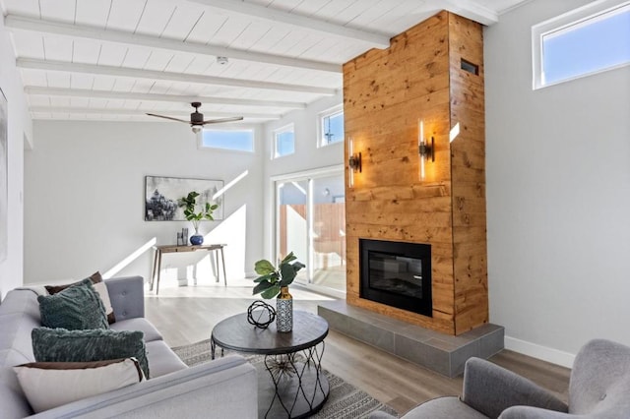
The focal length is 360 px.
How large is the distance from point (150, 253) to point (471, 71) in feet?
18.5

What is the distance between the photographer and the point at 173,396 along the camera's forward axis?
1.21 meters

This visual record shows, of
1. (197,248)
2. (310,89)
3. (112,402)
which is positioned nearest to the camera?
(112,402)

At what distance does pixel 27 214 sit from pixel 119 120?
2.00 meters

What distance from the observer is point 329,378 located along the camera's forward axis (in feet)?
9.32

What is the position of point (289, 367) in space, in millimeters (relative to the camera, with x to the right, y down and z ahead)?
(-192, 1207, 2750)

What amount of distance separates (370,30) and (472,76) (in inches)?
42.7

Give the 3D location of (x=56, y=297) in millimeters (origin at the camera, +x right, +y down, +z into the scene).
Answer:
(-1518, 518, 2115)

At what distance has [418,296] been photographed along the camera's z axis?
11.7 ft

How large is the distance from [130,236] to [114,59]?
11.0 ft

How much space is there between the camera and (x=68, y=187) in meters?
5.72

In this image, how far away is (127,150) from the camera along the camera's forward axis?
614 centimetres

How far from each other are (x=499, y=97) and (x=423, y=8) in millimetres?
1097

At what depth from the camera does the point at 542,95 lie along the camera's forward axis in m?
3.11

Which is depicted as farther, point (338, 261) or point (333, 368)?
point (338, 261)

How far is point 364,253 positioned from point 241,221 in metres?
3.71

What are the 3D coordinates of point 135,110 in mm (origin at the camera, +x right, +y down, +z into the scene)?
(-2737, -1507, 5484)

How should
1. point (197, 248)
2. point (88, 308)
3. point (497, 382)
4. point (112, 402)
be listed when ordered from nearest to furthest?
point (112, 402) → point (497, 382) → point (88, 308) → point (197, 248)

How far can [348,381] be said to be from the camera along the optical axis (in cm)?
281

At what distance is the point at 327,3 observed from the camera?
3018 millimetres

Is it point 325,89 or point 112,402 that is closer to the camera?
point 112,402

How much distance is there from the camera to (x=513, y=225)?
333cm

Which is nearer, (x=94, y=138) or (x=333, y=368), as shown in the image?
(x=333, y=368)
